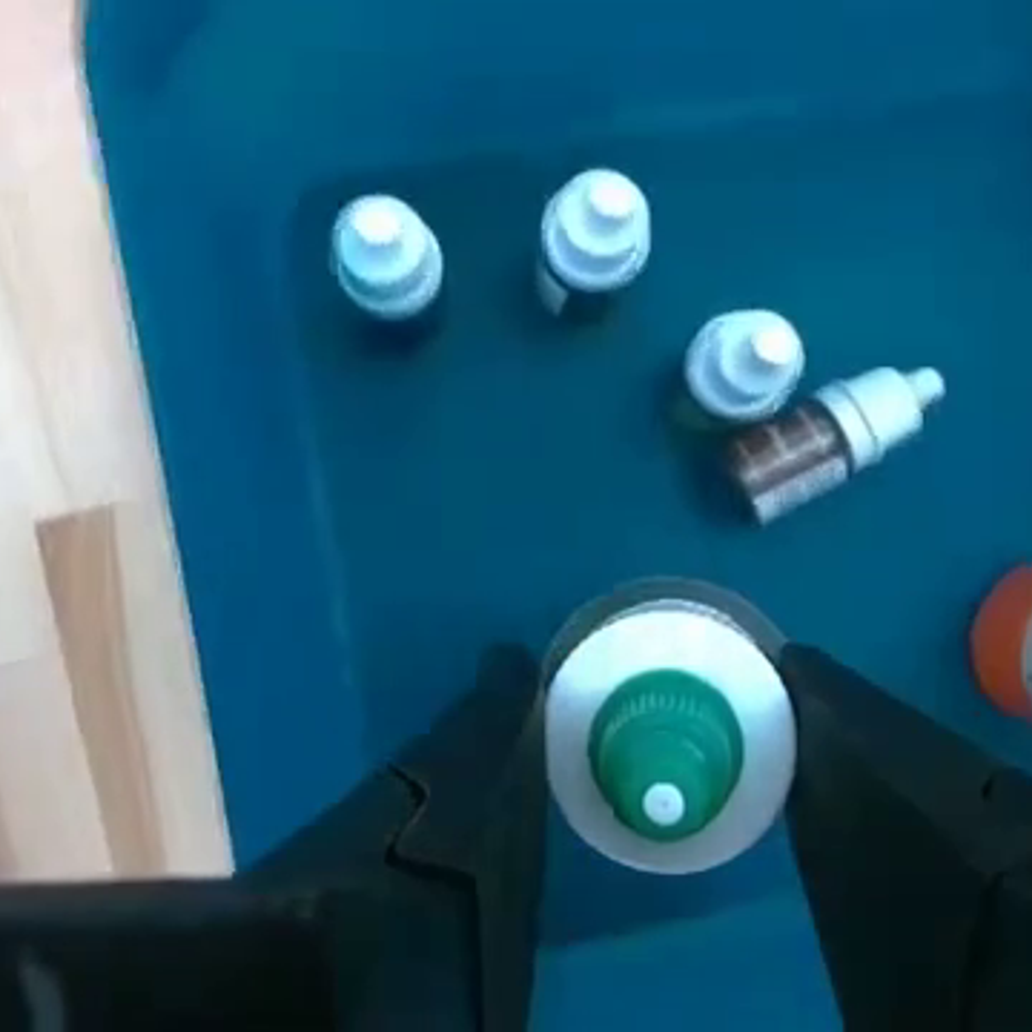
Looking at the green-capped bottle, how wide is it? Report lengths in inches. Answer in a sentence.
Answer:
The width of the green-capped bottle is 0.6 inches.
